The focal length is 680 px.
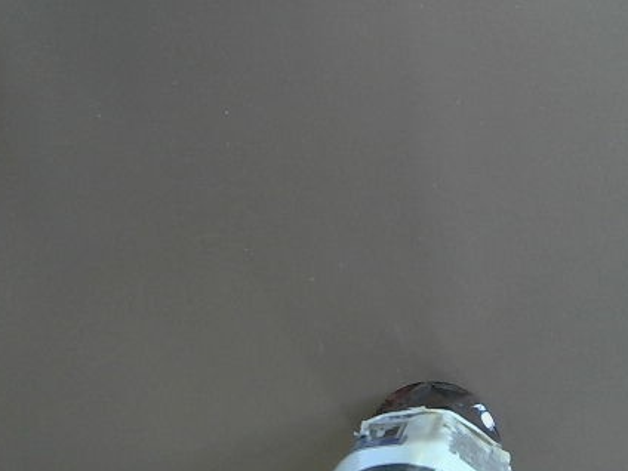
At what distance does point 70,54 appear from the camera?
409 millimetres

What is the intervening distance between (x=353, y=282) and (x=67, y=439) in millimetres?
181

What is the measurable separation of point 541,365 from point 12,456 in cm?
29.1

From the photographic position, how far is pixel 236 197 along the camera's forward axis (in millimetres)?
377

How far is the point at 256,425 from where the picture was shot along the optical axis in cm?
36.1

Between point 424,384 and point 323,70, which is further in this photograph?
point 323,70

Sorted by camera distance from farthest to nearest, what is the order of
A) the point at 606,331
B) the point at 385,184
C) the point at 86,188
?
the point at 86,188 > the point at 385,184 > the point at 606,331

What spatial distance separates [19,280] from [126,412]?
9.9 cm

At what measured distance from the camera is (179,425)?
1.214 ft

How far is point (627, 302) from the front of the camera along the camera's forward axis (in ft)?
1.08

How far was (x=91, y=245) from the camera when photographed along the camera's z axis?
39.2 cm

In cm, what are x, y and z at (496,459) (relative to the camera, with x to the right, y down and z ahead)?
(5.8, 7.1, 21.4)

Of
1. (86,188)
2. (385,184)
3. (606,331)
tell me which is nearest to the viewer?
(606,331)

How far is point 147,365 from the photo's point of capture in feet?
1.24

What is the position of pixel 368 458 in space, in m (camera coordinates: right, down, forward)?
(0.015, 0.062, 0.189)

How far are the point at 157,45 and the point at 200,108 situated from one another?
4.7 centimetres

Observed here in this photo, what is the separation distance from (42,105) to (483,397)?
0.30 m

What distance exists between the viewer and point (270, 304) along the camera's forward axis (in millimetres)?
367

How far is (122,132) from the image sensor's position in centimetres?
39.6

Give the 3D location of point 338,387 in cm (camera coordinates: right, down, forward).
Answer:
(1.3, 7.9, 35.4)

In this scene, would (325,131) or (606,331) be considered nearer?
(606,331)

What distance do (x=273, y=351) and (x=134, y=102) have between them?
0.16 m

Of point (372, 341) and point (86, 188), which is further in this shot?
point (86, 188)
